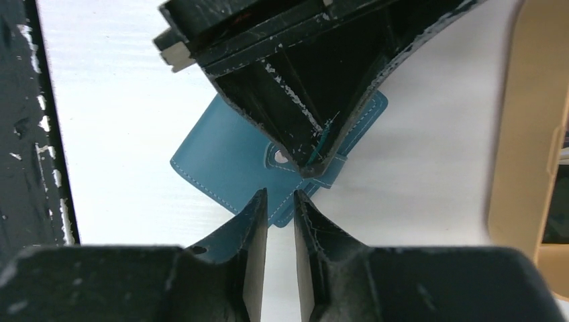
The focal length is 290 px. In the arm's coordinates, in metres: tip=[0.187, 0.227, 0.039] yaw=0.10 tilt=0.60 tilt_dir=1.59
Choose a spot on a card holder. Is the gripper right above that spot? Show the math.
Card holder: pixel (228, 160)
Where the gripper would land: (277, 173)
Error right in the picture ≈ -0.029 m
Error up in the picture ≈ 0.012 m
Picture right, in the arm's axes = (cos(yaw), sin(yaw)) = (cos(0.10), sin(0.10)) = (0.995, 0.100)
Picture up, in the arm's axes = (-sin(yaw), cos(yaw)) = (-0.100, 0.995)
Move = error right * picture right + error up * picture up = -0.029 * (0.995, 0.100) + 0.012 * (-0.100, 0.995) = (-0.030, 0.009) m
New position = tip + move = (0.187, 0.227) + (-0.030, 0.009) = (0.157, 0.236) m
Distance to move = sqrt((-0.030)^2 + 0.009^2) = 0.031 m
Lined up (within 0.02 m)? 0.031 >= 0.02, so no
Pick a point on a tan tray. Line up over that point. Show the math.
Tan tray: pixel (536, 95)
Where the gripper would land: (277, 173)
Error right in the picture ≈ 0.129 m
Error up in the picture ≈ 0.049 m
Picture right, in the arm's axes = (cos(yaw), sin(yaw)) = (cos(0.10), sin(0.10)) = (0.995, 0.100)
Picture up, in the arm's axes = (-sin(yaw), cos(yaw)) = (-0.100, 0.995)
Move = error right * picture right + error up * picture up = 0.129 * (0.995, 0.100) + 0.049 * (-0.100, 0.995) = (0.123, 0.062) m
New position = tip + move = (0.187, 0.227) + (0.123, 0.062) = (0.310, 0.289) m
Distance to move = sqrt(0.123^2 + 0.062^2) = 0.138 m
Lined up already (within 0.02 m)? 0.138 >= 0.02, so no
